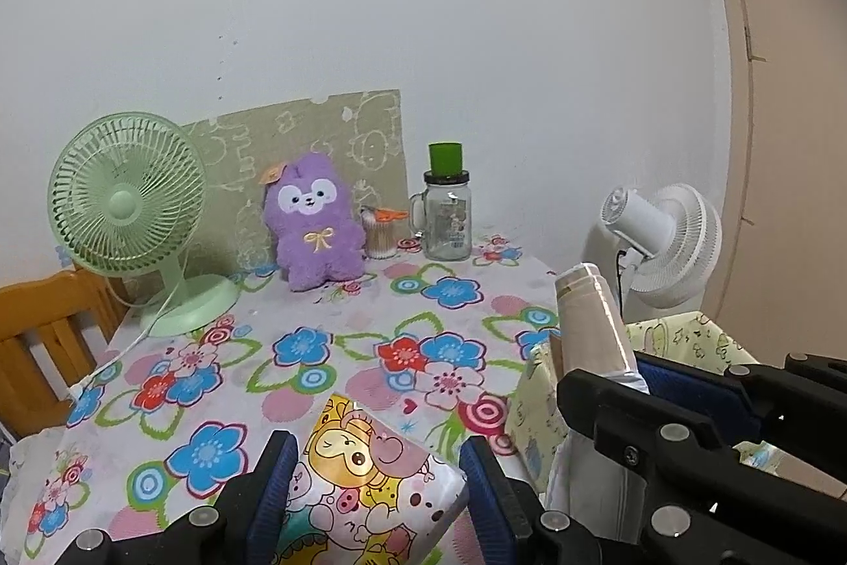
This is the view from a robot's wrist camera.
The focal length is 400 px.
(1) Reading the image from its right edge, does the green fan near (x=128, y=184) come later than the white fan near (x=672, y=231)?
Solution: yes
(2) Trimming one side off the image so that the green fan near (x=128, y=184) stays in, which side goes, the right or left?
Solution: right
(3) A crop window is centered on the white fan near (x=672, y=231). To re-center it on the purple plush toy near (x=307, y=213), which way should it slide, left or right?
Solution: left
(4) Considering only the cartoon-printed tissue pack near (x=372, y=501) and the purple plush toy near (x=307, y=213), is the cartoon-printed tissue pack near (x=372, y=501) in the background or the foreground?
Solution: the foreground
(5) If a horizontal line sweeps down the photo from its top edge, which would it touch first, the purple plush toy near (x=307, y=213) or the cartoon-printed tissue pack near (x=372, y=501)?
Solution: the purple plush toy
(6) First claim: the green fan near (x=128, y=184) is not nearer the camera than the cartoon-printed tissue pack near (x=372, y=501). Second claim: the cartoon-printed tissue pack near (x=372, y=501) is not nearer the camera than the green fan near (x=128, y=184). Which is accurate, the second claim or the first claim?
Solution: the first claim
